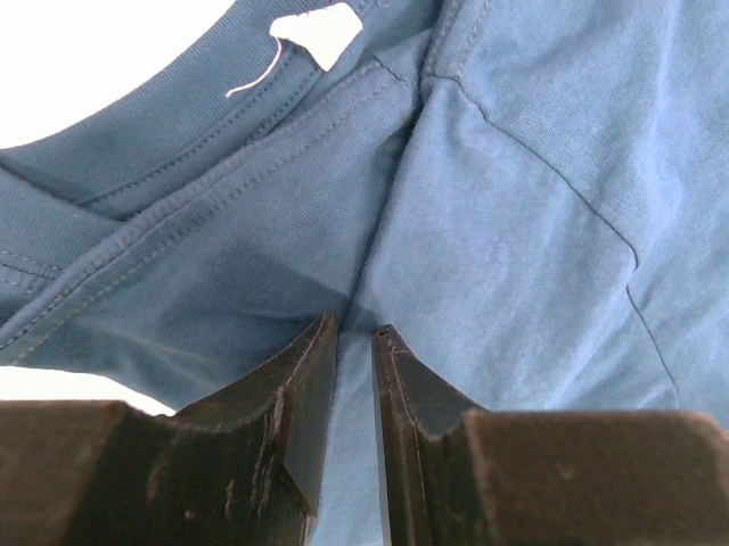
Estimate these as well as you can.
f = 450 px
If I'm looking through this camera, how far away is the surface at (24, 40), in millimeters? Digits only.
98
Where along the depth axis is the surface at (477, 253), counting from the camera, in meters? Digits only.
0.149
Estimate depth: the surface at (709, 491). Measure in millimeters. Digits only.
30
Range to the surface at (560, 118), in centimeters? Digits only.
13.6
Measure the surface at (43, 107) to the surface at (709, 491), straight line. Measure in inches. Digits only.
5.3
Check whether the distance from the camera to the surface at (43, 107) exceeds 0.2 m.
no
